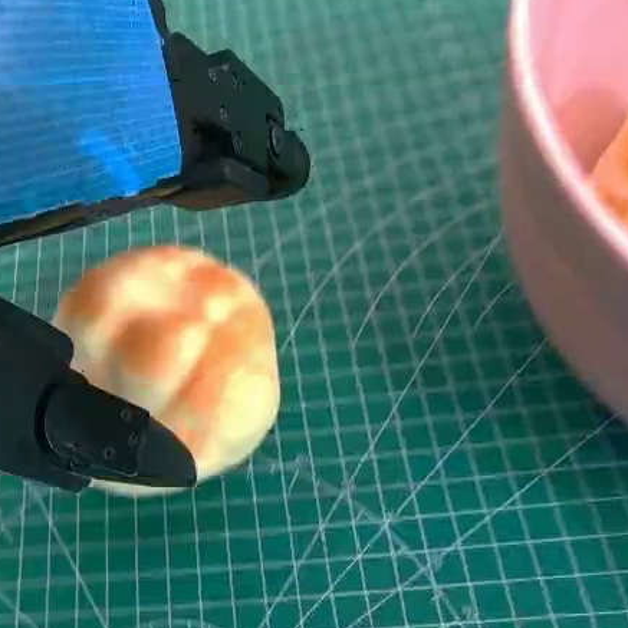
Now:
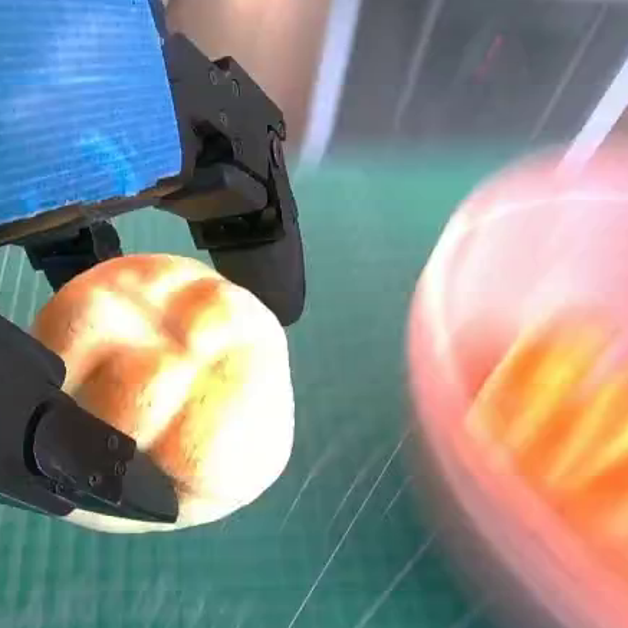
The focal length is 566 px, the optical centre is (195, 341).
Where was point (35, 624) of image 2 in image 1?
hidden
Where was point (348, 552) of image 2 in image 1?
[439, 362]
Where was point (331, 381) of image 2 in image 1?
[410, 178]
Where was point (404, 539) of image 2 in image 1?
[508, 343]
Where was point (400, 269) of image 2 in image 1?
[494, 36]
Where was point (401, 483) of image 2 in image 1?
[503, 282]
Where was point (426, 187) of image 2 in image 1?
out of view
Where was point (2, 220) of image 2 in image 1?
on the gripper
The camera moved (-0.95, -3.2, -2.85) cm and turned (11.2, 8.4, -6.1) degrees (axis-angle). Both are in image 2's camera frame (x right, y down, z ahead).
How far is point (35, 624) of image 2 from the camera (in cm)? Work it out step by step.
In image 1: hidden, so can't triangulate
Depth by eye ≈ 20.6 cm
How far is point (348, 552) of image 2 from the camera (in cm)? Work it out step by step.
In image 1: (439, 362)
Lens distortion: small
Without the rotation = (439, 362) rotated by (-11.2, -8.4, 6.1) degrees = (342, 492)
Disparity in y = 492 - 552 = -60 px
Pixels from centre = 492 - 341 = 151 px
Depth = (focal length · move down - pixels from centre · move ahead) / disparity = (566 · (-3.2) - 151 · (-2.85)) / (-60) = (-1811.2 - (-430.35)) / (-60) = -1380.85 / (-60) = 23.0 cm
